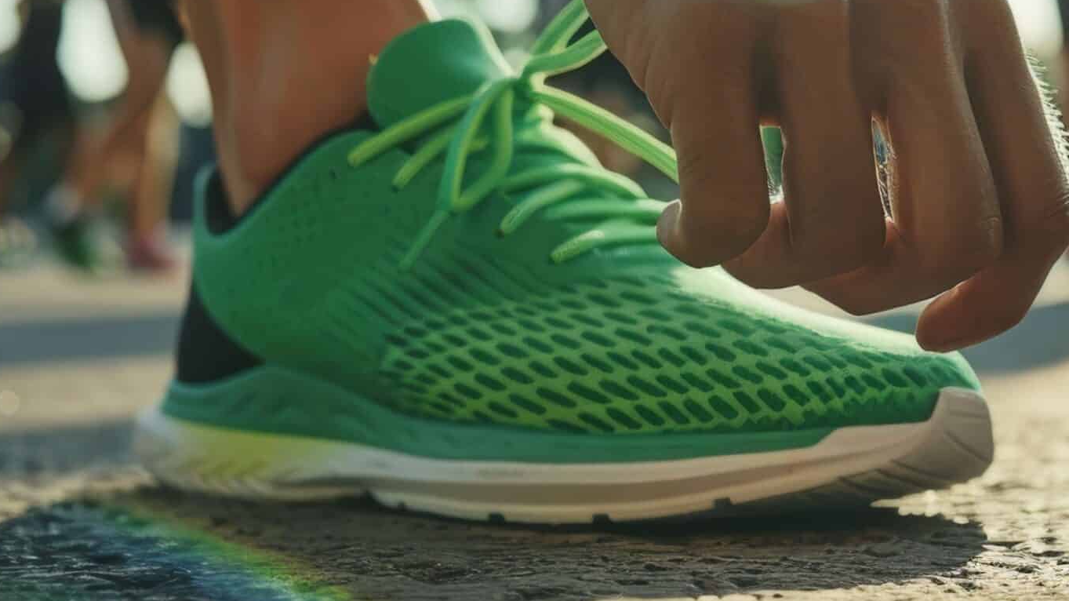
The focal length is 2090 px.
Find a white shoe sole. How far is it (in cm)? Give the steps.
Position in the image: (582, 483)
Opposite edges: (142, 463), (982, 470)
Apparent size = sqrt((982 - 142)^2 + (470 - 463)^2) = 840 px
Real size ≈ 27.5 cm
Depth = focal length * real size / apparent size = 2090 * 27.5 / 840 = 68.4 cm
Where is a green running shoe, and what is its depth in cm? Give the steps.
Position in the image: (523, 329)
Opposite edges: (198, 262), (984, 424)
Apparent size = sqrt((984 - 198)^2 + (424 - 262)^2) = 803 px
Real size ≈ 27.5 cm
Depth = focal length * real size / apparent size = 2090 * 27.5 / 803 = 71.6 cm
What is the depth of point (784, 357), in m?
0.683
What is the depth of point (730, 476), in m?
0.670
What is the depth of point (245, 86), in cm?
79.1
